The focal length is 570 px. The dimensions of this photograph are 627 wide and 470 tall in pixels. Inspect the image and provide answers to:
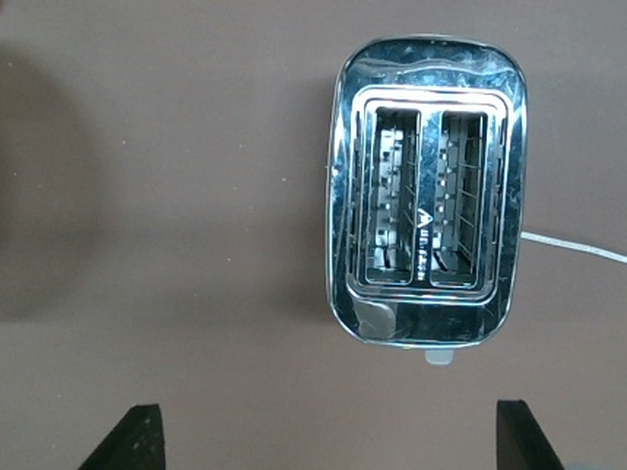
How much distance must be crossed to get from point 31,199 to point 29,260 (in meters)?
0.070

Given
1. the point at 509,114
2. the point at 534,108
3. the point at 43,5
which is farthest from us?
the point at 43,5

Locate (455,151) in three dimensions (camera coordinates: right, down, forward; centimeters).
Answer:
(12.9, -7.7, 50.2)

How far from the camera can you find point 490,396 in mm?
643

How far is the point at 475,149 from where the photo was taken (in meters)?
0.464

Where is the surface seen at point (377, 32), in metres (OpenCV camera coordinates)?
(0.070, -0.219, 0.596)

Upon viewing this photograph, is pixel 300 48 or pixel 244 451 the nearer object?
pixel 300 48

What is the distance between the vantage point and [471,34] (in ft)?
1.922

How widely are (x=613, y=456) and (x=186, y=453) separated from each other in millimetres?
499

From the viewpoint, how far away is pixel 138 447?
14.0 centimetres

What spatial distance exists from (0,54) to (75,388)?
38.6cm

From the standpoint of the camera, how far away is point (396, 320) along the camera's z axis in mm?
458

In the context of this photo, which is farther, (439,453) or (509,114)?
(439,453)

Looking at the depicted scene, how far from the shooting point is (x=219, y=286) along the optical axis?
0.655 metres

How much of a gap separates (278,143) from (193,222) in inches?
5.11

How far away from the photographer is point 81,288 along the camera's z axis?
26.38 inches

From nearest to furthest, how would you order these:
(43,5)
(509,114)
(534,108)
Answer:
(509,114) < (534,108) < (43,5)

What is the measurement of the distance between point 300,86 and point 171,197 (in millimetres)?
188

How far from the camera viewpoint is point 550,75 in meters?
0.583

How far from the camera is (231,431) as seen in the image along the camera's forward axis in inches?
26.79

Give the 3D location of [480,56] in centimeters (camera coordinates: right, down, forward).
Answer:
(12.9, -13.9, 42.1)

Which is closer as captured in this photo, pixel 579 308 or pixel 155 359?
pixel 579 308

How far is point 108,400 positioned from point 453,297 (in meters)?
0.446
